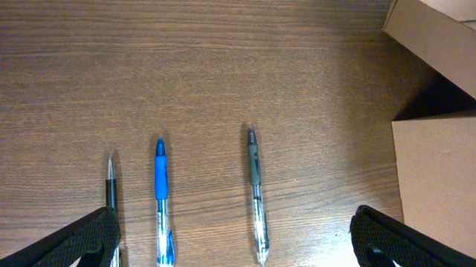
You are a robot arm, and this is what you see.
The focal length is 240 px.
The sideways and vertical offset from the gripper's axis to the blue pen at pixel (166, 252) is 0.069 m left and 0.131 m down.
